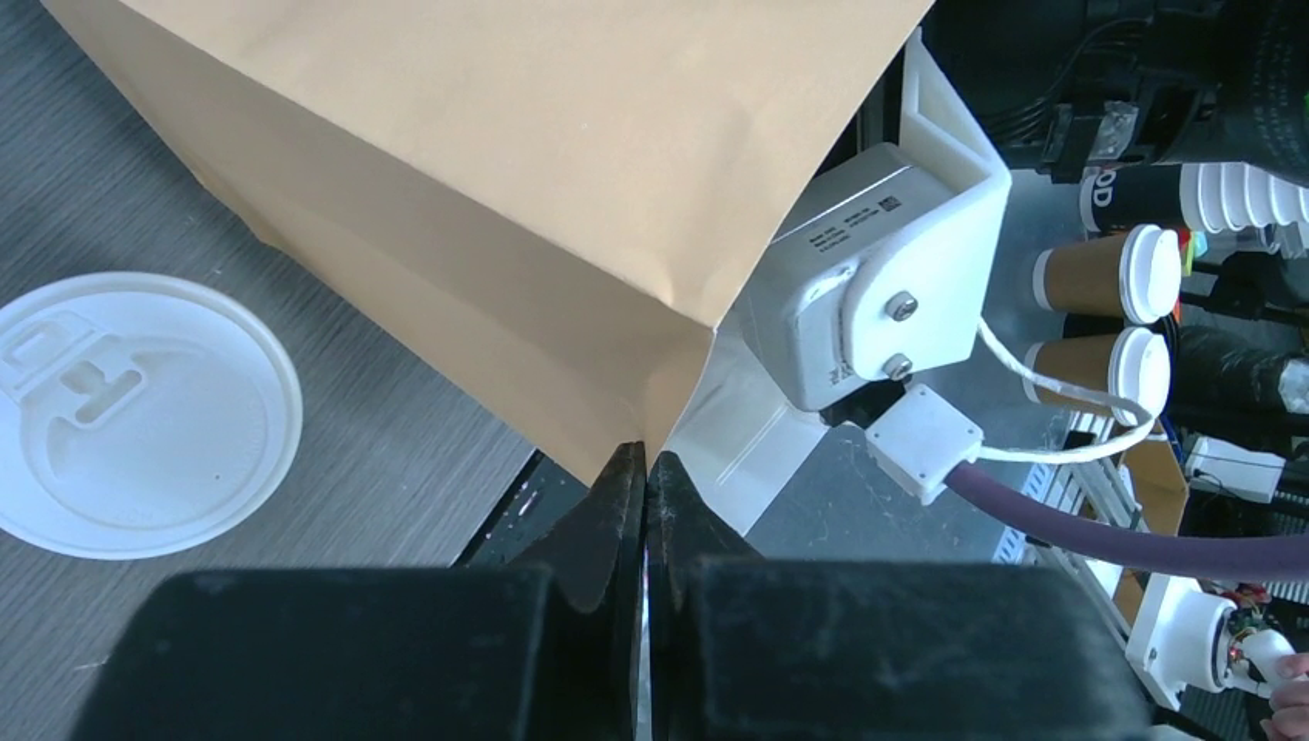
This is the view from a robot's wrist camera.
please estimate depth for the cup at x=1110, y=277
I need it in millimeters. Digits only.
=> 604
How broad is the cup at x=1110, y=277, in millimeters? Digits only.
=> 74
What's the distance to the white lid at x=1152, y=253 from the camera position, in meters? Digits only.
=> 0.598
